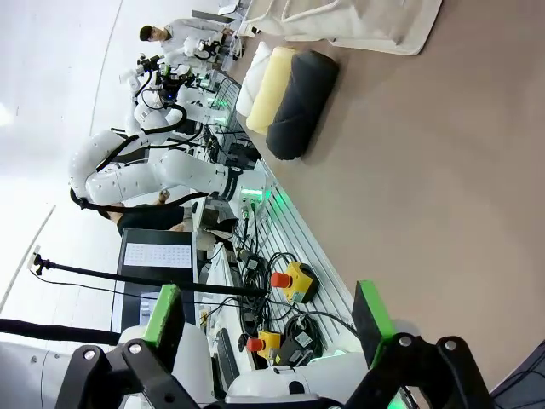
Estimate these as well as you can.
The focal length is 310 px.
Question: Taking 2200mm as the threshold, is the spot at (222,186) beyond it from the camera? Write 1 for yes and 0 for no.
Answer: 0

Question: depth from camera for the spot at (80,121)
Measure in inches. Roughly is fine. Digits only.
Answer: 147

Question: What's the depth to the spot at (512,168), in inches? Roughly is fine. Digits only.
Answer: 9

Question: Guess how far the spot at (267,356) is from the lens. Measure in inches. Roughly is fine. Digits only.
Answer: 31

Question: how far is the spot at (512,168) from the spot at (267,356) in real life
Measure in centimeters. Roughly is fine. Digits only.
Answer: 75

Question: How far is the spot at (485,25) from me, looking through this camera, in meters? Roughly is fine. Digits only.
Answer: 0.24

